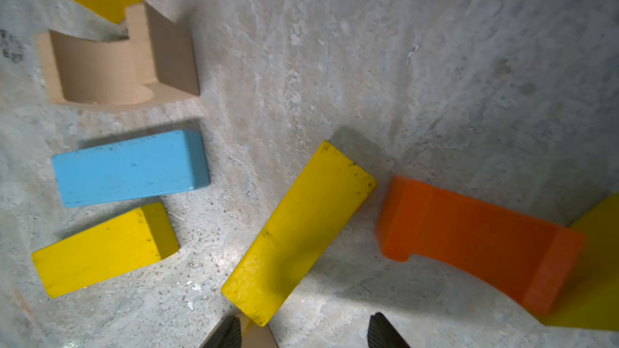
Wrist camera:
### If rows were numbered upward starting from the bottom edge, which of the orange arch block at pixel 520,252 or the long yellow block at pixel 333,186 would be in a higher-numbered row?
The long yellow block.

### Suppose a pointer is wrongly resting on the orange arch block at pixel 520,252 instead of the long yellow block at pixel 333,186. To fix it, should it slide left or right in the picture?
Left.

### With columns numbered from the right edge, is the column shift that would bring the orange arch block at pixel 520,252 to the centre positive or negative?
Positive.

